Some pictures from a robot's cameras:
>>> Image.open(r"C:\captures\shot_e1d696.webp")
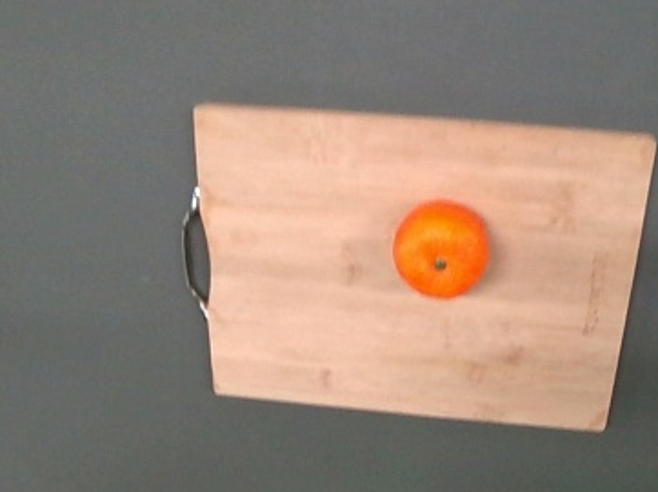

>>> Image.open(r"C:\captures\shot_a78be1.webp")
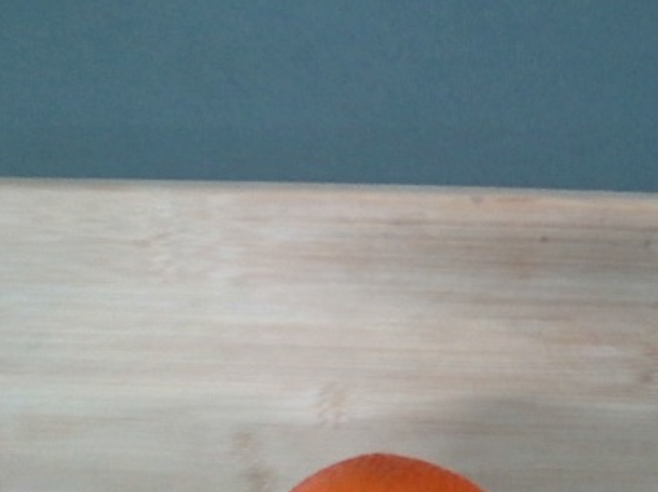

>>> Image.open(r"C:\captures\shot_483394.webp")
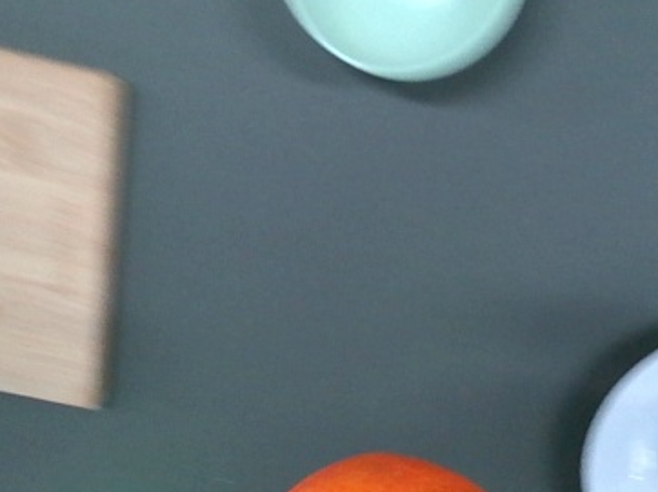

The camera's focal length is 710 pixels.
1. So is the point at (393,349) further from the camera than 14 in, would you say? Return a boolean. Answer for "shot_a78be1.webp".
False
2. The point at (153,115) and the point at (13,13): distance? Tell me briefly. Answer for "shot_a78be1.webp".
roughly 2.2 in
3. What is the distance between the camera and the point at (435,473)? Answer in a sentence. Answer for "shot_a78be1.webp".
The depth is 6.2 in.
